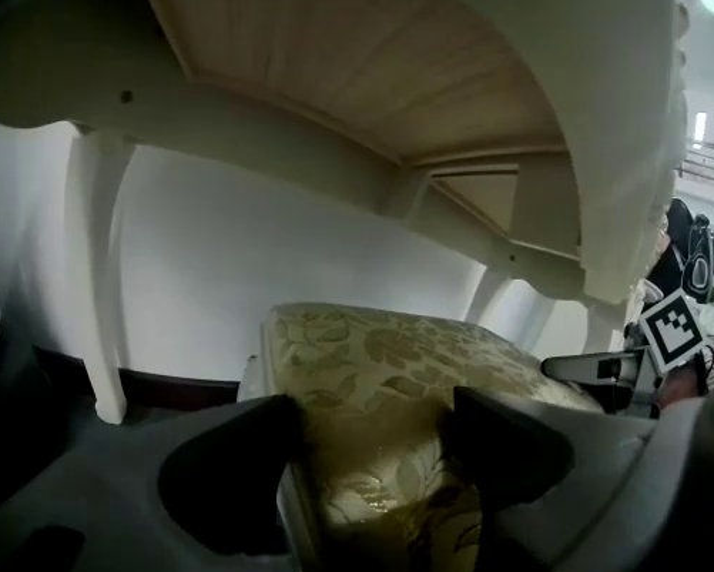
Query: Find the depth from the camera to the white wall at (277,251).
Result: About 39 centimeters.
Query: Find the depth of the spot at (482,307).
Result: About 61 centimeters.
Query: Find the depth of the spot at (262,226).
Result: About 37 centimeters.
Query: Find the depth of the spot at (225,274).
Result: About 37 centimeters.
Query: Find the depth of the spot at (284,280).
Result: About 42 centimeters.
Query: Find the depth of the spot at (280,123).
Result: About 30 centimeters.
